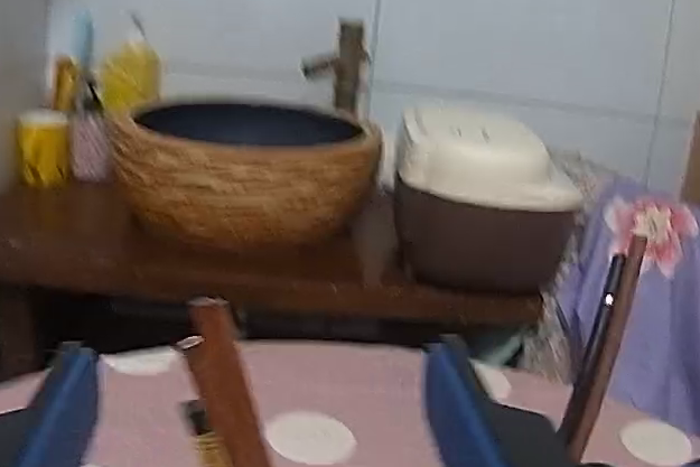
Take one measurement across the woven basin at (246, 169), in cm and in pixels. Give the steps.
Actual span: about 35.1 cm
Opposite edges: (112, 165), (373, 187)
Apparent span = sqrt((373 - 112)^2 + (187 - 165)^2) = 262 px
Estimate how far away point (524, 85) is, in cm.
120.9
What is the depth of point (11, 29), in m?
1.035
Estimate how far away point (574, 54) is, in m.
1.188
